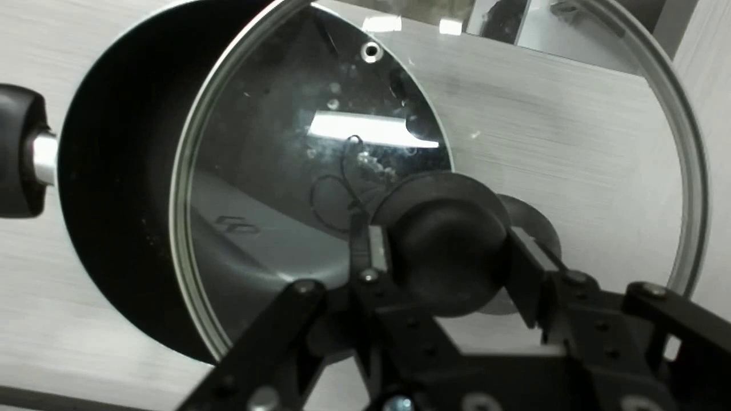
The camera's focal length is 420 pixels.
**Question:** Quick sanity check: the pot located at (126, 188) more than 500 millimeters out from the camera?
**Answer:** No

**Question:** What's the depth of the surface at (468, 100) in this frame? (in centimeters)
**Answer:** It's roughly 34.1 centimeters from the lens.

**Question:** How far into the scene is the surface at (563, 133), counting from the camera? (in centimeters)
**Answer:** Around 35.2 centimeters.

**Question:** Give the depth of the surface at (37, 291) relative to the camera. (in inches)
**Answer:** I'd estimate 15.3 inches.

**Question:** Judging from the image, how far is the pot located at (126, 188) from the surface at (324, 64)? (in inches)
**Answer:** Just about 8.5 inches.

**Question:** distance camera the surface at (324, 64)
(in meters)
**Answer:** Estimated at 0.199 meters.

